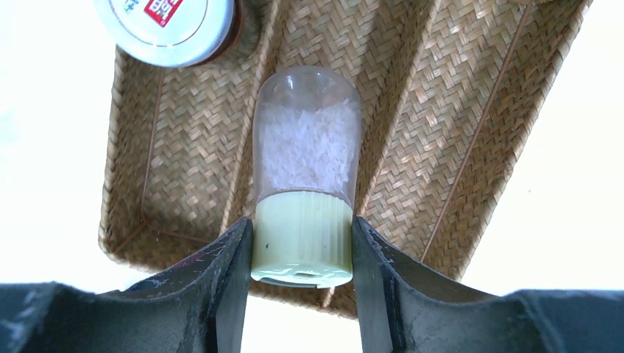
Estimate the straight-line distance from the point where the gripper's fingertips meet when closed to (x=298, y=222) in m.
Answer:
0.02

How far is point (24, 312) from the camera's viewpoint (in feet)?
0.11

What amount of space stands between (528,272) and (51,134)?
43.8 centimetres

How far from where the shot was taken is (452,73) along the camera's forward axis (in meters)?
0.24

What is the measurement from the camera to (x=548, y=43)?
0.20m

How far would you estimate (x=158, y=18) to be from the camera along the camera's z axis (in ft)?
0.47

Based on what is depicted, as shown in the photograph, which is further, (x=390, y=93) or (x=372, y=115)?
(x=372, y=115)

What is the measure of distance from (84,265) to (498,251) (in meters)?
0.38

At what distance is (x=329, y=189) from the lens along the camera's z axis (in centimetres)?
14.1

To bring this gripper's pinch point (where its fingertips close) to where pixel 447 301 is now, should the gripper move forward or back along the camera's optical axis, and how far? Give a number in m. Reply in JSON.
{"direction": "back", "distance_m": 0.116}

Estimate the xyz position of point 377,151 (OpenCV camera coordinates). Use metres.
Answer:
(0.043, -0.018, 0.211)

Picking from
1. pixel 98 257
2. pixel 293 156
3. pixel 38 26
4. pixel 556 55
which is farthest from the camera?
pixel 98 257

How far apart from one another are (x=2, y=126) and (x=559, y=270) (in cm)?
50.2

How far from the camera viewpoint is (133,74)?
0.652 feet

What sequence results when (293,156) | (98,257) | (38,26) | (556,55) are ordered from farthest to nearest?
(98,257) > (38,26) > (556,55) > (293,156)

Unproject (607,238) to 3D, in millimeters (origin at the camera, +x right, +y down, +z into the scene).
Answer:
(269, 55, 286)

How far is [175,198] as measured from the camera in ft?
0.89

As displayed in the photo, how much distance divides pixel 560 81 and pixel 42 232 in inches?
17.96

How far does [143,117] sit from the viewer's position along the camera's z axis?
23.1 centimetres

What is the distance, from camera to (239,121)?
0.830 ft

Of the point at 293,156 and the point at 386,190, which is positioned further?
the point at 386,190

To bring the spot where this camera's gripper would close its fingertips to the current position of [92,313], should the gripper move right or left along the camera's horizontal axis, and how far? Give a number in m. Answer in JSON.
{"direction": "left", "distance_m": 0.018}

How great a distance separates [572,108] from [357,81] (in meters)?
0.17

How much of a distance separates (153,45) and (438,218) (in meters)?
0.25

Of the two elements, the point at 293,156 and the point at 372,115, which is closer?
the point at 293,156

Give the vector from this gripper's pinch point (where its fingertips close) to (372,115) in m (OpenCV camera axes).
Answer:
(0.051, -0.070, 0.100)

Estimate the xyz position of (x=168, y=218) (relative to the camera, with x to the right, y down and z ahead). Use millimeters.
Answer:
(-126, 35, 277)
